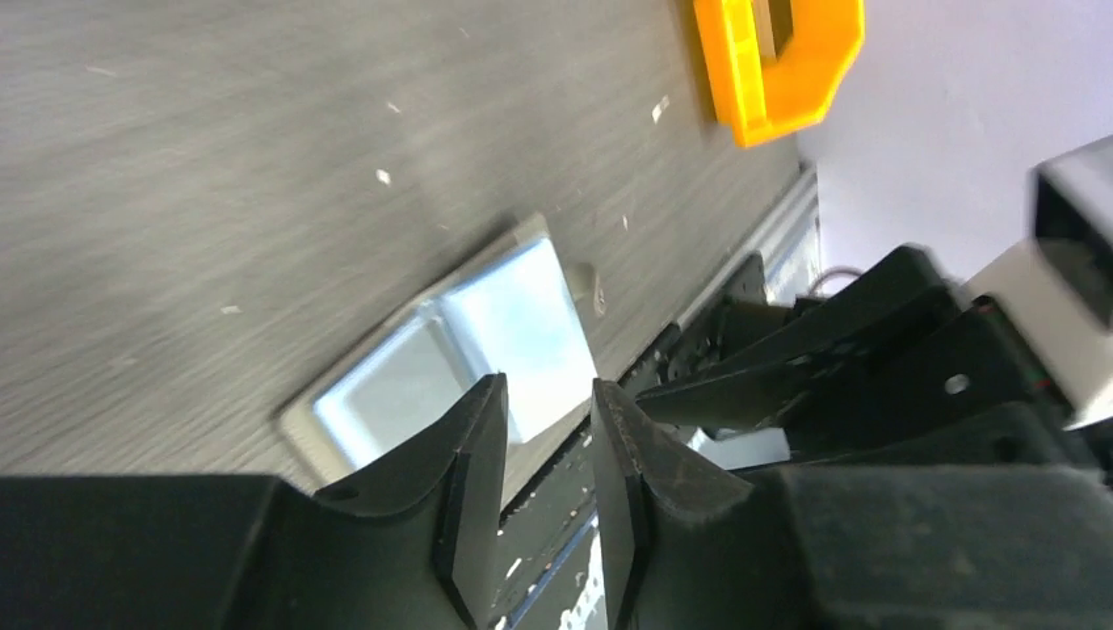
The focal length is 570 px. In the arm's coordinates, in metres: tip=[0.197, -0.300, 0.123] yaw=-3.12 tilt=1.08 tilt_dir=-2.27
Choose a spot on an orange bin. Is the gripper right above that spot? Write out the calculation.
Orange bin: at (794, 84)
Spot straight below the gripper: (314, 336)
Offset right in the picture ≈ 0.400 m
Offset up in the picture ≈ 0.165 m
Picture right, in the arm's axes = (cos(yaw), sin(yaw)) = (cos(-3.12), sin(-3.12)) = (-1.000, -0.022)
Picture up, in the arm's axes = (-sin(yaw), cos(yaw)) = (0.022, -1.000)
Move = offset right × picture right + offset up × picture up = 0.400 × (-1.000, -0.022) + 0.165 × (0.022, -1.000) = (-0.396, -0.174) m
New position = tip + move = (0.197, -0.300) + (-0.396, -0.174) = (-0.199, -0.474) m
Distance to move = √((-0.396)² + (-0.174)²) = 0.433 m
Lined up (within 0.02 m)? 0.433 ≥ 0.02, so no
